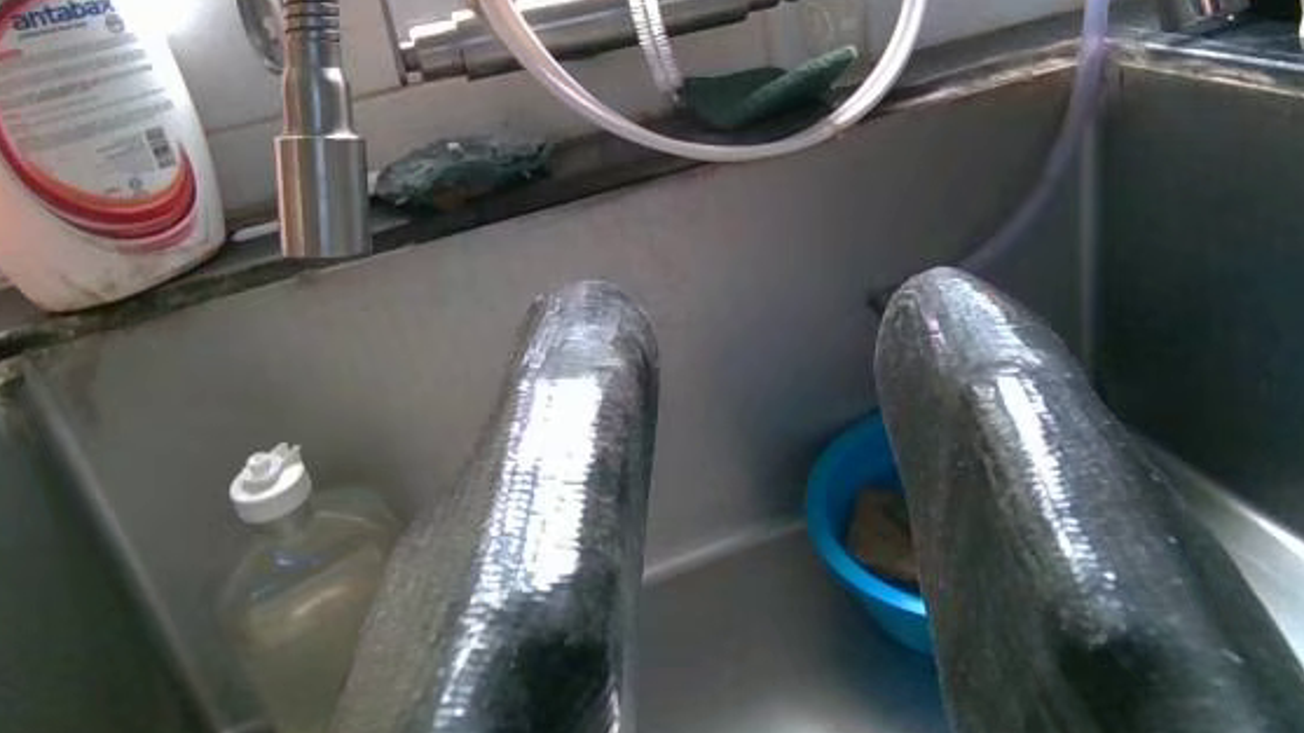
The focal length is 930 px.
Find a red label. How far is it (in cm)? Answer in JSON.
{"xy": [78, 111], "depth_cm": 35.1}
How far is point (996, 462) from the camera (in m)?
0.07
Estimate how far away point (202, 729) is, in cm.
40.9
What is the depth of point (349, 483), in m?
0.41
